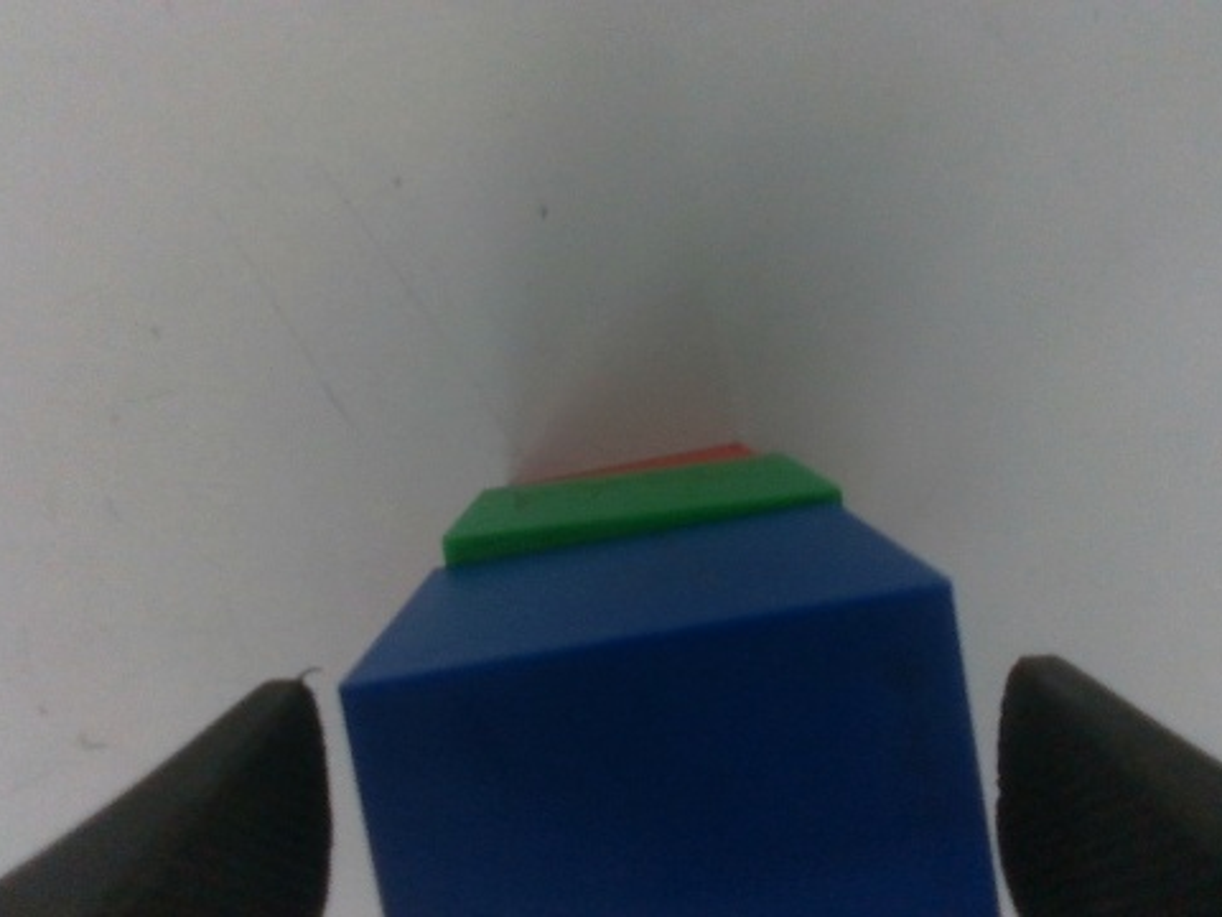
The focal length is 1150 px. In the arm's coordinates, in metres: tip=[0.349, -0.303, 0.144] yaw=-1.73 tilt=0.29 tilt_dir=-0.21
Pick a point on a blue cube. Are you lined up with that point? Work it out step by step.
Blue cube: at (665, 739)
Where the gripper would land: (675, 741)
Error right in the picture ≈ -0.001 m
Error up in the picture ≈ 0.001 m
Picture right, in the arm's axes = (cos(yaw), sin(yaw)) = (cos(-1.73), sin(-1.73)) = (-0.159, -0.987)
Picture up, in the arm's axes = (-sin(yaw), cos(yaw)) = (0.987, -0.159)
Move = error right * picture right + error up * picture up = -0.001 * (-0.159, -0.987) + 0.001 * (0.987, -0.159) = (0.001, 0.001) m
Target = tip + move = (0.349, -0.303) + (0.001, 0.001) = (0.350, -0.302) m
Length of the move = sqrt(0.001^2 + 0.001^2) = 0.001 m
Lined up (within 0.02 m)? 0.001 < 0.02, so yes
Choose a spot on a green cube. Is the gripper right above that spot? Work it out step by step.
Green cube: at (640, 510)
Where the gripper would land: (675, 741)
Error right in the picture ≈ -0.001 m
Error up in the picture ≈ 0.015 m
Picture right, in the arm's axes = (cos(yaw), sin(yaw)) = (cos(-1.73), sin(-1.73)) = (-0.159, -0.987)
Picture up, in the arm's axes = (-sin(yaw), cos(yaw)) = (0.987, -0.159)
Move = error right * picture right + error up * picture up = -0.001 * (-0.159, -0.987) + 0.015 * (0.987, -0.159) = (0.015, -0.001) m
Target = tip + move = (0.349, -0.303) + (0.015, -0.001) = (0.364, -0.304) m
Length of the move = sqrt(0.015^2 + (-0.001)^2) = 0.015 m
Lined up (within 0.02 m)? 0.015 < 0.02, so yes
